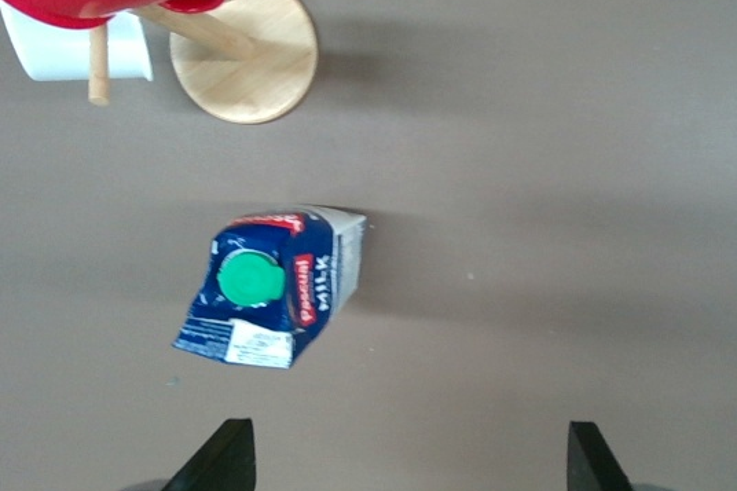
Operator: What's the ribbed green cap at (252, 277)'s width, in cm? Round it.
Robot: ~4 cm
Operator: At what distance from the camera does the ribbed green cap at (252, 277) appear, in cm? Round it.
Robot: ~30 cm
